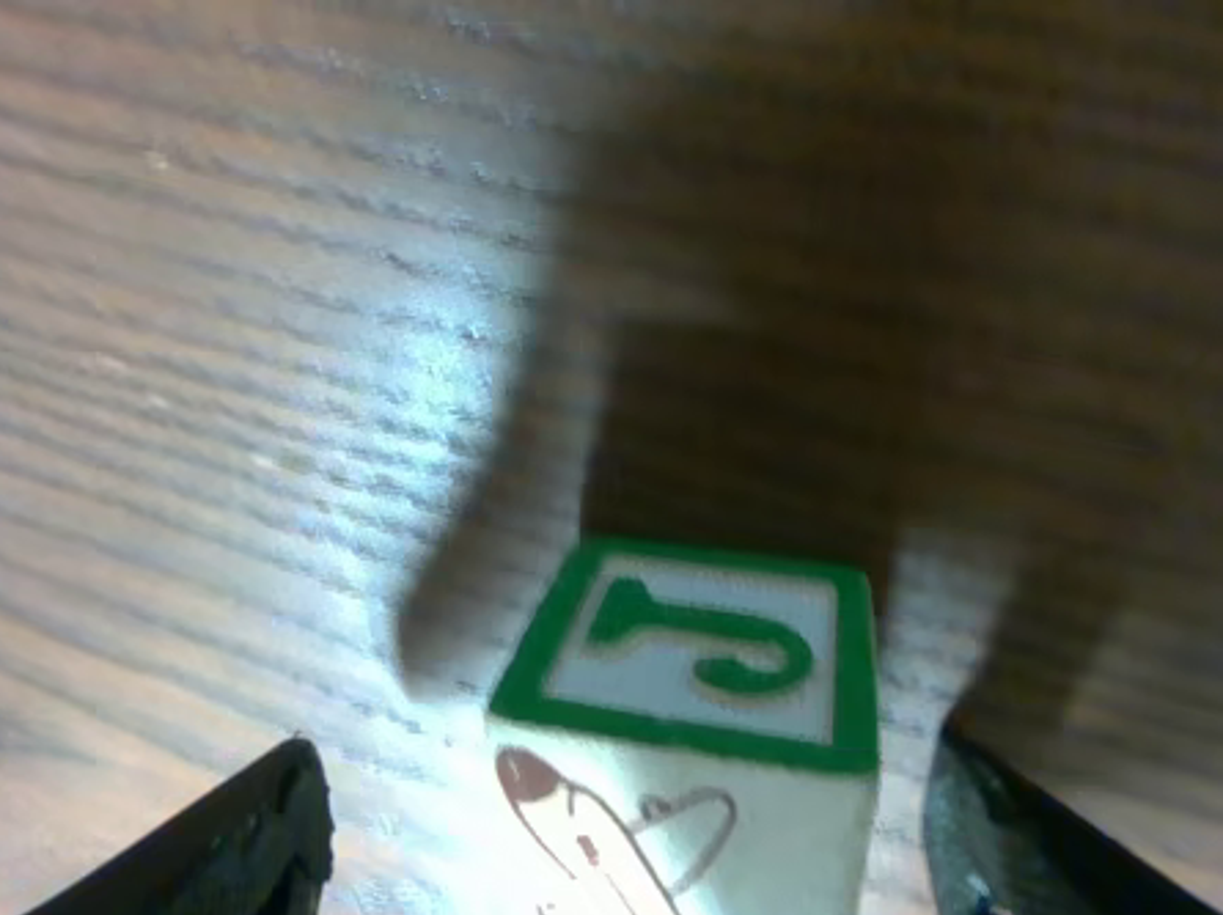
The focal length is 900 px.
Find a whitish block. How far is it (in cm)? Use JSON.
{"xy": [682, 704], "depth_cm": 6.9}
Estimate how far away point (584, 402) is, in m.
0.09
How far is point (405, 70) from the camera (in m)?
0.07
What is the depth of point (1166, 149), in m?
0.07
